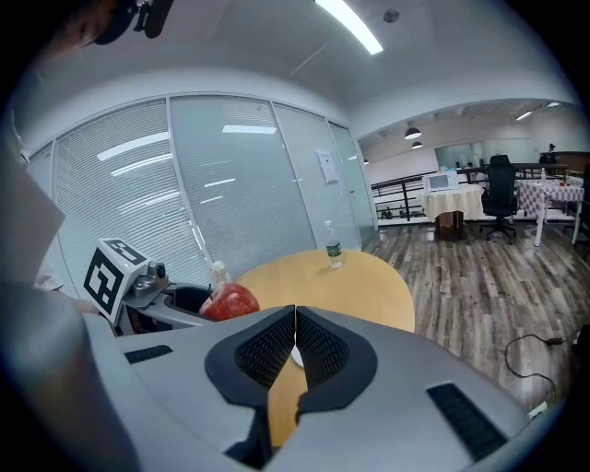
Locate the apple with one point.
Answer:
228,301
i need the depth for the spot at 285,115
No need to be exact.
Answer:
136 cm
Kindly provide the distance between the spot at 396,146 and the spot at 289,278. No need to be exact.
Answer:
478 cm
